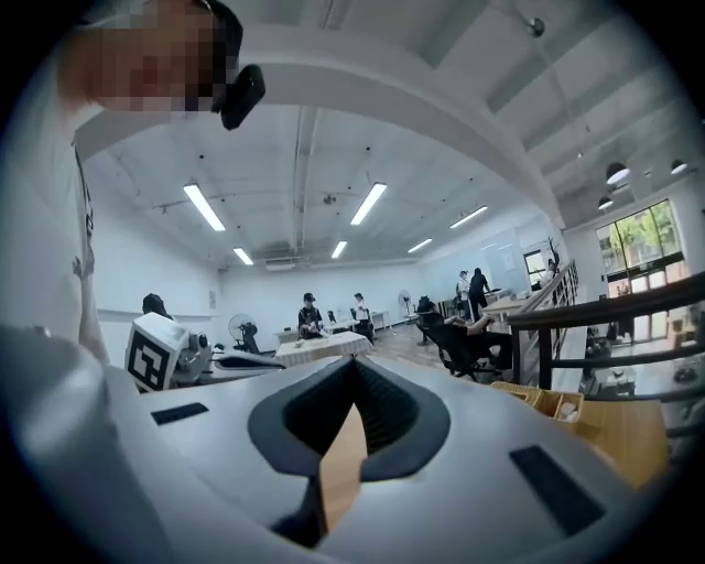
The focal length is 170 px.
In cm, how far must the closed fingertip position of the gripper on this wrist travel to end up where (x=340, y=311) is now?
611.1

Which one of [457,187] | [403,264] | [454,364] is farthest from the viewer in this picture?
[403,264]

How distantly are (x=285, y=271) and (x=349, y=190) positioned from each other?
373.3cm

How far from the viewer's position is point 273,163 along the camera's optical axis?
90.40 inches

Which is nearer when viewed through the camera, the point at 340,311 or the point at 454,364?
the point at 454,364

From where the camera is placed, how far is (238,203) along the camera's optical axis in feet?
9.433

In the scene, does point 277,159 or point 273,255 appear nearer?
point 277,159

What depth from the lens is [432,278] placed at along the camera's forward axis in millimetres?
6689

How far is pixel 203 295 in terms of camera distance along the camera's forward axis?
3888mm

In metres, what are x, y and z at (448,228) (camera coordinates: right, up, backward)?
(3.615, 1.857, -5.798)

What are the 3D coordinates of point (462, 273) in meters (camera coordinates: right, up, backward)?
(3.375, 0.094, -4.729)

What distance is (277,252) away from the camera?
17.852 ft

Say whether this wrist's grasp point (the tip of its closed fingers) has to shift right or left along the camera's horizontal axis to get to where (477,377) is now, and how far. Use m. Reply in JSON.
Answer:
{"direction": "right", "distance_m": 1.683}

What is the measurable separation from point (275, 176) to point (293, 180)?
33.3cm

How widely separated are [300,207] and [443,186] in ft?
12.440

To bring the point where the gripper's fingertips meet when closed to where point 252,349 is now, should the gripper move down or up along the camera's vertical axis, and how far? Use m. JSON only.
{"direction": "down", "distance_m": 0.977}

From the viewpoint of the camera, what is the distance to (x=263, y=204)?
3.167 meters

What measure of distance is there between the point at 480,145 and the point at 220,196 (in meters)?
3.908

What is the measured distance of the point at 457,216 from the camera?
18.018ft

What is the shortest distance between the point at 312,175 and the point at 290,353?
3143 millimetres

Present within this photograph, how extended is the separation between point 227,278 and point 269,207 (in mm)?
3616

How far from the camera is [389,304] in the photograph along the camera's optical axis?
6.619 meters

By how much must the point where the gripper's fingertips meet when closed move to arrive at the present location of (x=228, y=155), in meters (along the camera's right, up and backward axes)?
(-1.940, 1.917, -1.747)

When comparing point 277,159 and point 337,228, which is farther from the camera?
point 337,228

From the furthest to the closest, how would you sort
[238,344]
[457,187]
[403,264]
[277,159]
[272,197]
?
[403,264] > [238,344] > [457,187] > [272,197] > [277,159]

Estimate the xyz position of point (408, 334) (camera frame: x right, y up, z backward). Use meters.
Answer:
(1.770, -1.924, -5.250)

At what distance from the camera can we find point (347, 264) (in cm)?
651.6
